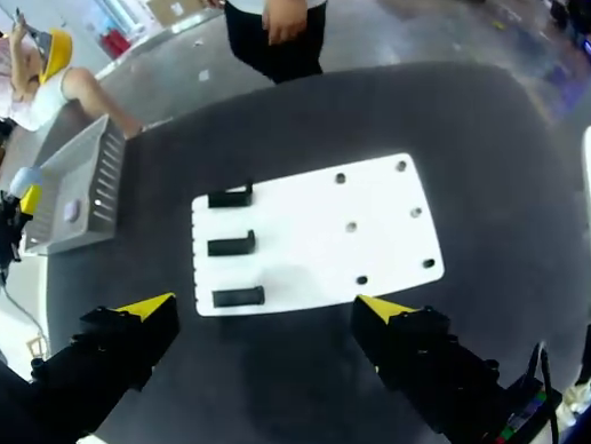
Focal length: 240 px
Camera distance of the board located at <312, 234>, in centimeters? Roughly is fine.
27
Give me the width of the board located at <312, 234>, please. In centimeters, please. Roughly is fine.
16
